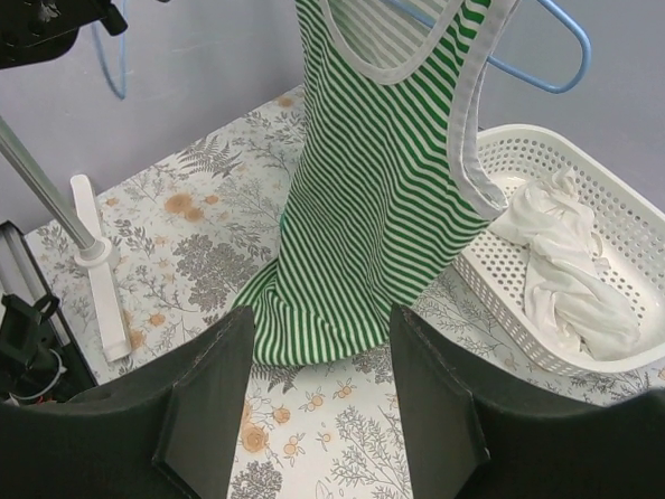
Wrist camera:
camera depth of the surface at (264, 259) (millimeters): 640
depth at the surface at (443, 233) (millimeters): 367
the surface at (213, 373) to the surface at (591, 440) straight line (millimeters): 73
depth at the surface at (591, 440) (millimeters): 42
